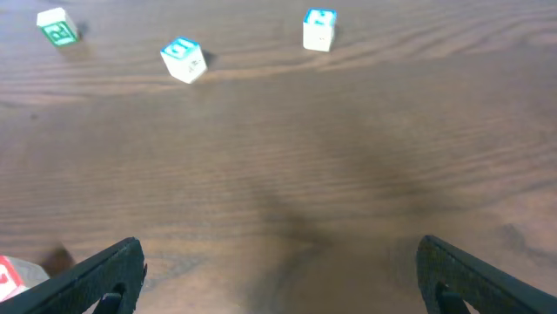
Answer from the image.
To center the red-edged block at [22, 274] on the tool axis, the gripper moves 6.3 inches left and 2.7 inches down.
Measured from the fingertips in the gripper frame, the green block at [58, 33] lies 10.7 inches left, 2.6 inches up and 12.0 inches forward.
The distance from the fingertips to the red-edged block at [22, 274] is 7.2 inches.
